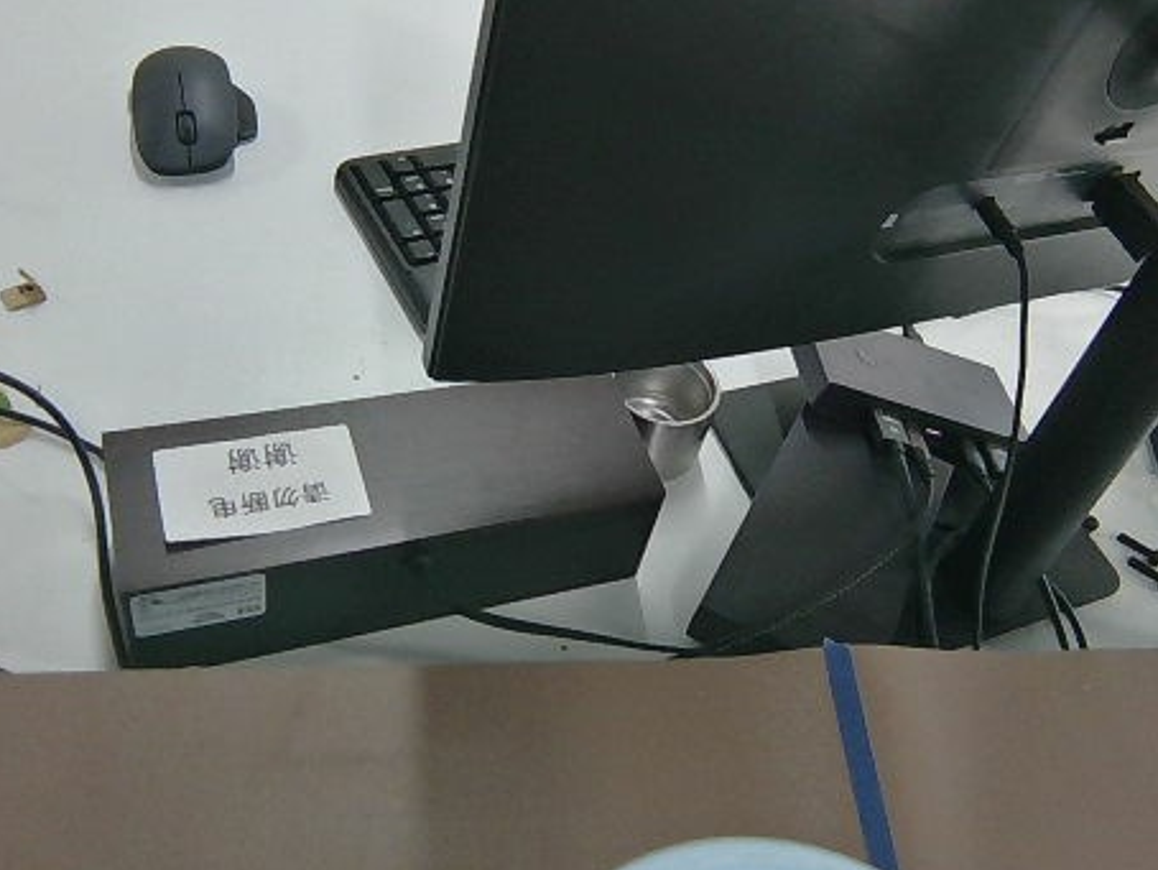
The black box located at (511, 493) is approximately 10.0 cm in width.
